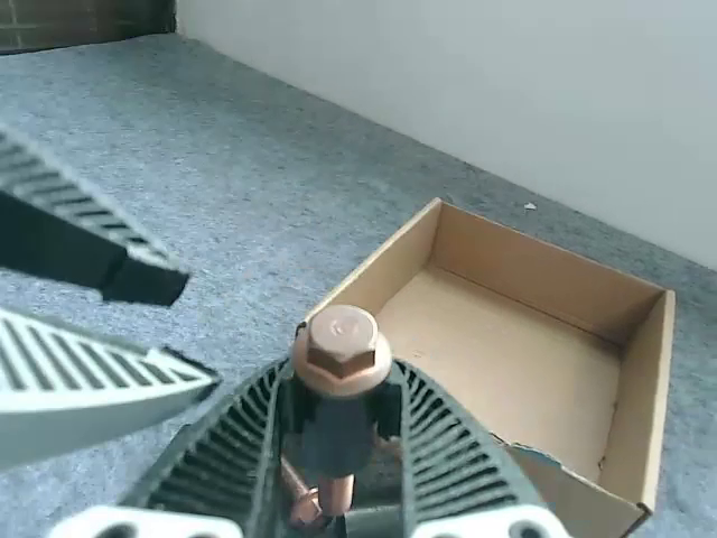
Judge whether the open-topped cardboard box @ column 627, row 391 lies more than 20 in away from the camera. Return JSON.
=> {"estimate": false}
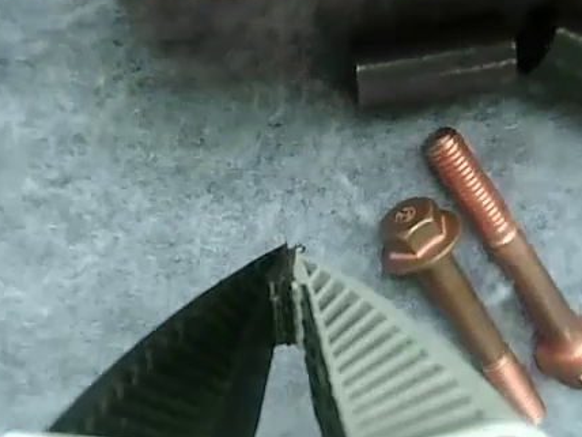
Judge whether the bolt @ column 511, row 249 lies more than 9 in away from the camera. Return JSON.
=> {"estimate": false}
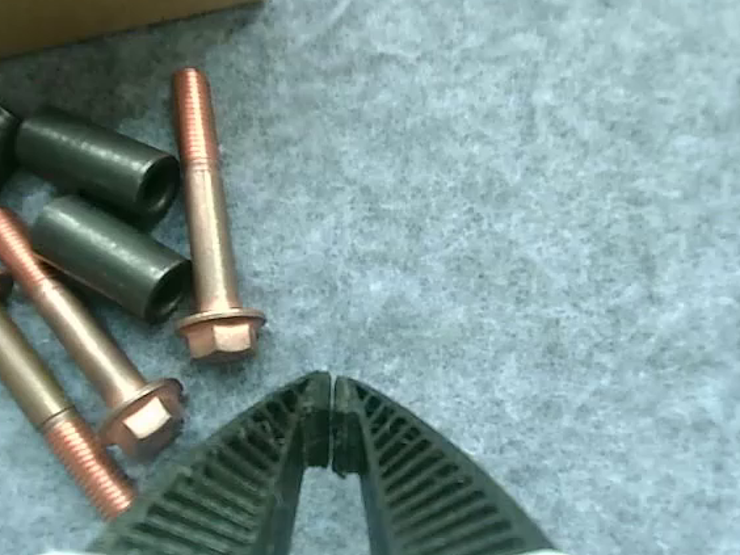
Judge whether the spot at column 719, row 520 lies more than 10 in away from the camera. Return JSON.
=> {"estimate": false}
